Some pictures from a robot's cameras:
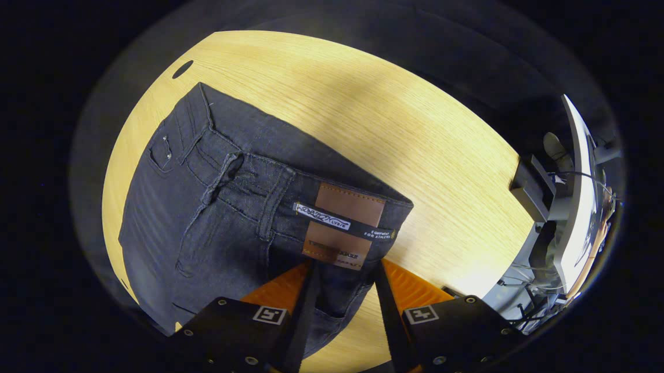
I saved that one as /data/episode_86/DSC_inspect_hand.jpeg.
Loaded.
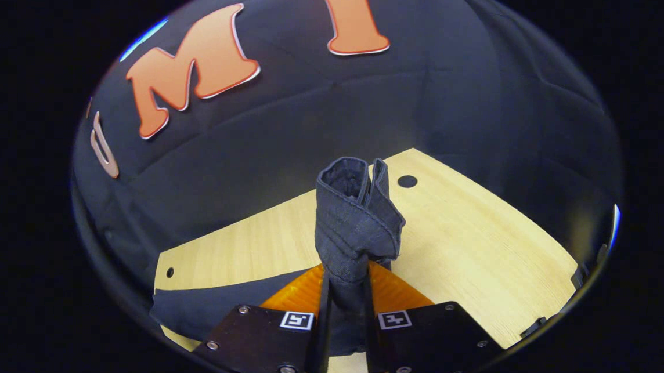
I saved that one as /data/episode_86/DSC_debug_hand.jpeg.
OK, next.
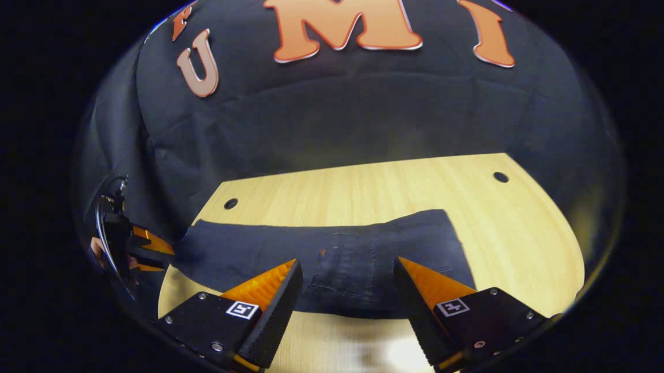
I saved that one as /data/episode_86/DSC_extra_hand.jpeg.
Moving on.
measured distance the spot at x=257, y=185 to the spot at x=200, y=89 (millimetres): 462
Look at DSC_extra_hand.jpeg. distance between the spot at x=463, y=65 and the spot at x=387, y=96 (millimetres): 250
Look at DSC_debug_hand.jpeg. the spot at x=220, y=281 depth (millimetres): 302
